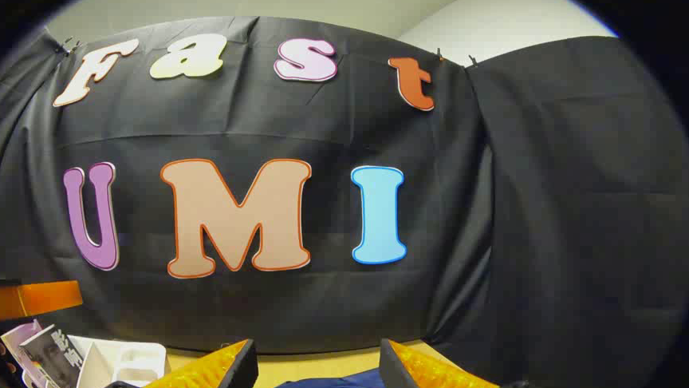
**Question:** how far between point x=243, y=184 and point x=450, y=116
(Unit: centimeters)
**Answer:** approximately 76.1 cm

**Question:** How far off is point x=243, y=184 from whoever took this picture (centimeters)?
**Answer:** approximately 56.9 cm

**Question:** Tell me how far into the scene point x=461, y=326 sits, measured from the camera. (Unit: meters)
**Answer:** approximately 0.756 m

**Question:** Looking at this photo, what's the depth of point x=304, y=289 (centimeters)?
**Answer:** approximately 60.8 cm

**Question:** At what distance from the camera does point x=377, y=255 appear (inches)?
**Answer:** approximately 27.0 in

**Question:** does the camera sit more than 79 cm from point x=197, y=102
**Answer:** no

